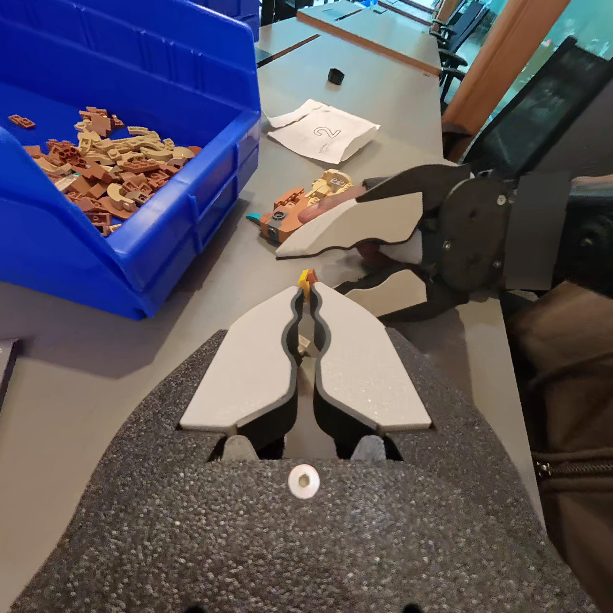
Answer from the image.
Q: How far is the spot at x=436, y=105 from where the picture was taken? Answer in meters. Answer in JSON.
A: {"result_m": 0.960}
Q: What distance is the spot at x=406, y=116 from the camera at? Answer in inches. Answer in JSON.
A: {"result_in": 31.9}
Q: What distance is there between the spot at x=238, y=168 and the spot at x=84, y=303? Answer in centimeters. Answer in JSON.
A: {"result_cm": 15.0}
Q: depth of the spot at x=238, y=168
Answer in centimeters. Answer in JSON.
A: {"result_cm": 21.3}
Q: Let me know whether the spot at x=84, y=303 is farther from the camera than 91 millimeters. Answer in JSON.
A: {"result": true}
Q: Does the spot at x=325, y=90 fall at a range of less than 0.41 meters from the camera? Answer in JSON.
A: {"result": false}
